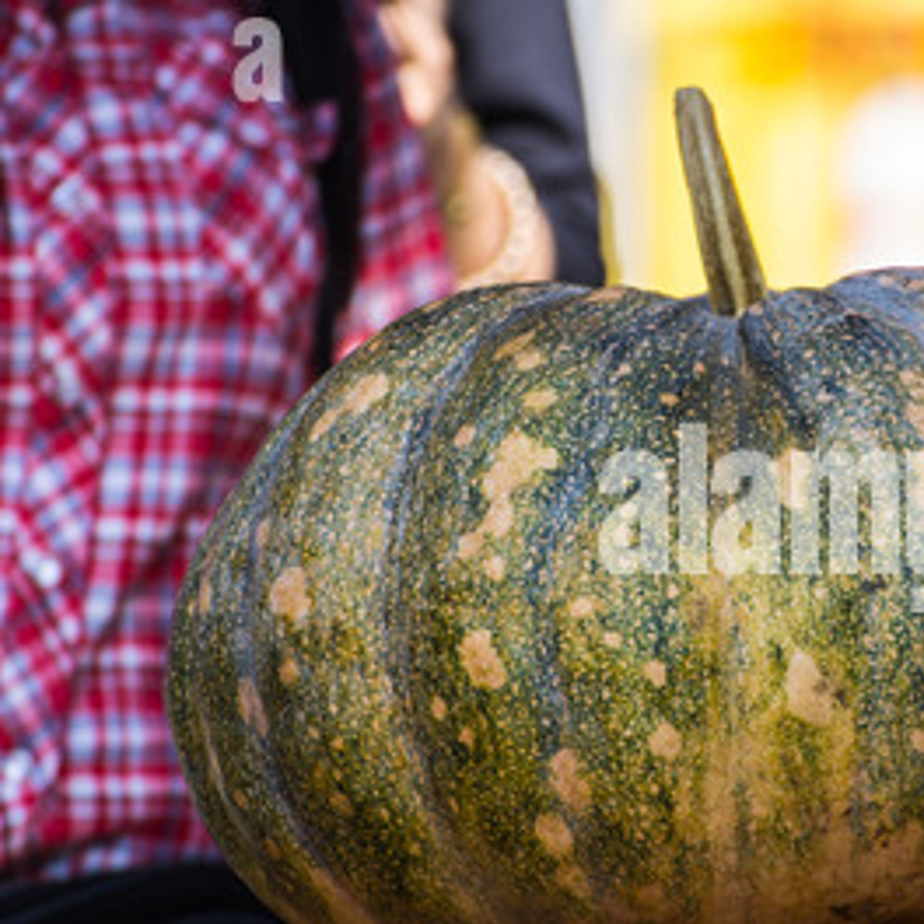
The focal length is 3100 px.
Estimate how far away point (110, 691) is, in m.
0.97
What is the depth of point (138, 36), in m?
0.98
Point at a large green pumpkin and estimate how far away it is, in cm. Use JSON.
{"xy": [726, 642], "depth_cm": 71.6}
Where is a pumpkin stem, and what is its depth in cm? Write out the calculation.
Position in the image: (715, 208)
Edges: (687, 89), (740, 313)
Apparent span = √((740 - 687)² + (313 - 89)²) = 230 px
Physical span ≈ 6.0 cm
Distance = focal length × physical span / apparent span = 3100 × 6.0 / 230 = 80.9 cm
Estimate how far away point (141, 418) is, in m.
0.97
